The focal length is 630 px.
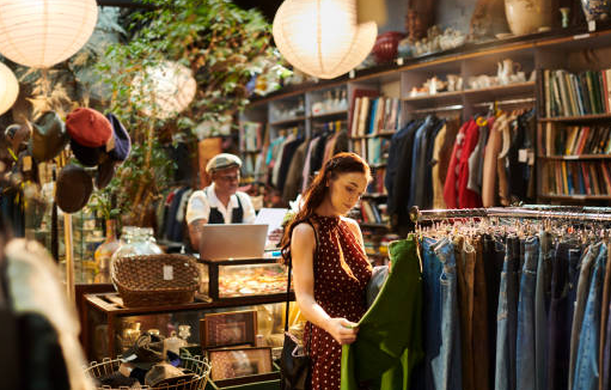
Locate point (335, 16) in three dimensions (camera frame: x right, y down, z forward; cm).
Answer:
(15, -88, 315)

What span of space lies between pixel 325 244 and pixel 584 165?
3188 mm

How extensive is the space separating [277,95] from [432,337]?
6121 millimetres

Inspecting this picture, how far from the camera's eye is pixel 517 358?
6.05 ft

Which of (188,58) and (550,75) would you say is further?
(188,58)

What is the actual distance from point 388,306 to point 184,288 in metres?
1.26

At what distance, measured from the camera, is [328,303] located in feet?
7.43

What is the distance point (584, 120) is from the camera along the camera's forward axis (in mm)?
4885

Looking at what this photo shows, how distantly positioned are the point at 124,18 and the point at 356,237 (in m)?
8.96

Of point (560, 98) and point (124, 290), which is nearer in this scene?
point (124, 290)

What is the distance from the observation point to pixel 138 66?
5.60m

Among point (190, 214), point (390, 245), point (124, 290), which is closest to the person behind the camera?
point (390, 245)

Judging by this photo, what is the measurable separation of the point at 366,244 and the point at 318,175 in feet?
13.4

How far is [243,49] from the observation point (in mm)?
6025

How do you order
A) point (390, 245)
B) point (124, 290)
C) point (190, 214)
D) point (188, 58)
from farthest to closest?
point (188, 58), point (190, 214), point (124, 290), point (390, 245)

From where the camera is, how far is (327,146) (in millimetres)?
6733

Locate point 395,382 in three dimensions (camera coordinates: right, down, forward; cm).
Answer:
(29, 60, 201)

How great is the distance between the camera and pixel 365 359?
198 cm

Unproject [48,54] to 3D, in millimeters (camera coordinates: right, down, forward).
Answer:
(-1291, -705, 3214)

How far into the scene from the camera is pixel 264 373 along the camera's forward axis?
296 cm

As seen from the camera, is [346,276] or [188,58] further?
[188,58]

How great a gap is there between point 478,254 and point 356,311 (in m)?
0.54

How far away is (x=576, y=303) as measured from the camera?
1.75 m
